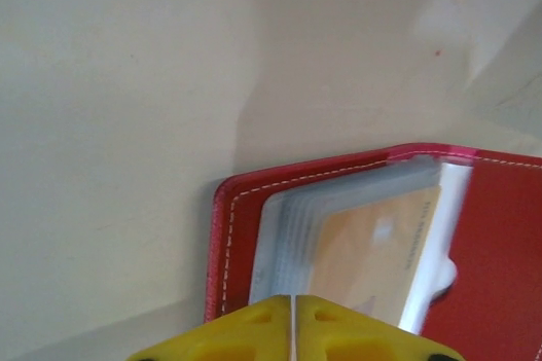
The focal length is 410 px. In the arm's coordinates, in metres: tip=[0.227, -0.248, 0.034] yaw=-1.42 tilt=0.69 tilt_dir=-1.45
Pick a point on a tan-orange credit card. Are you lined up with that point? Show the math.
Tan-orange credit card: at (378, 247)
Where the gripper would land if lowered straight down: (267, 292)
Offset right in the image: about 0.031 m
Offset up in the image: about 0.002 m
Image right, in the arm's axes = (cos(yaw), sin(yaw)) = (cos(-1.42), sin(-1.42)) = (0.150, -0.989)
Image up, in the arm's axes = (-sin(yaw), cos(yaw)) = (0.989, 0.150)
Move = offset right * image right + offset up * image up = 0.031 * (0.150, -0.989) + 0.002 * (0.989, 0.150) = (0.007, -0.030) m
Target = tip + move = (0.227, -0.248) + (0.007, -0.030) = (0.234, -0.278) m
Distance to move = sqrt(0.007^2 + (-0.030)^2) = 0.031 m
Lined up (within 0.02 m)? 0.031 >= 0.02, so no
